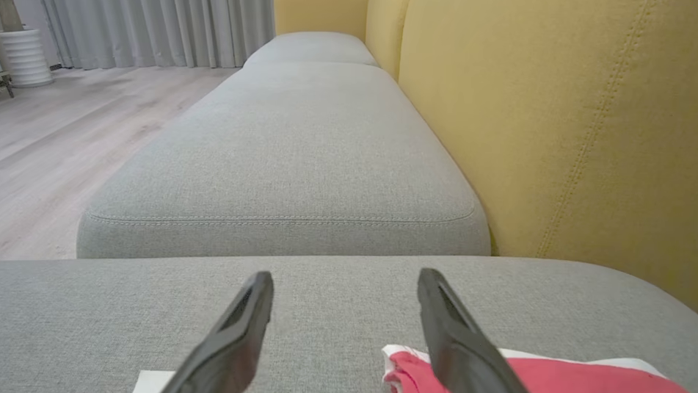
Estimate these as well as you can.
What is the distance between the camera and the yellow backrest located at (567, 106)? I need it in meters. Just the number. 0.40
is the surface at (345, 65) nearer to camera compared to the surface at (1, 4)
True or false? true
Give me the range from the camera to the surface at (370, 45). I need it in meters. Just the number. 2.05
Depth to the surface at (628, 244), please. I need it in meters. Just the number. 0.41
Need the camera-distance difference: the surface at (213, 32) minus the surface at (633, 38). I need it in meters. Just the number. 2.90
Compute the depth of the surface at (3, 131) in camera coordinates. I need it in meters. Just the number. 1.75
